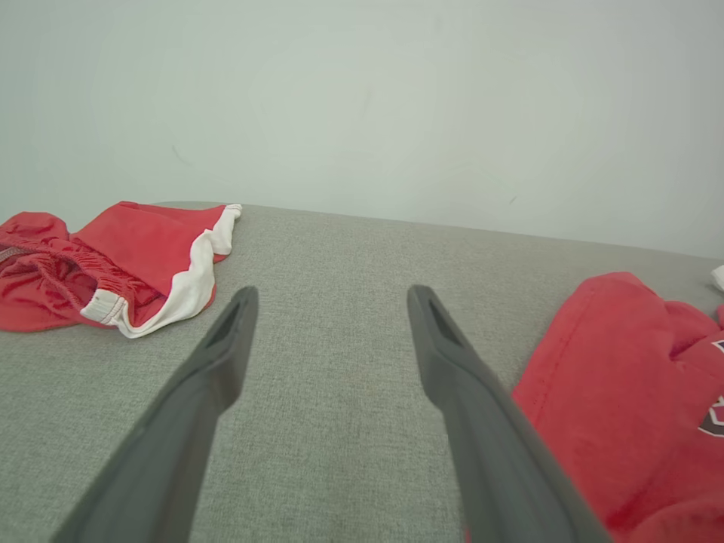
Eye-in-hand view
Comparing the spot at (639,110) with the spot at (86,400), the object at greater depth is the spot at (639,110).
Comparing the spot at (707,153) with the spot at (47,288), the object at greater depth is the spot at (707,153).
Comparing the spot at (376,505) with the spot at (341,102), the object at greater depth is the spot at (341,102).
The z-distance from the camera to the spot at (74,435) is 180 mm.
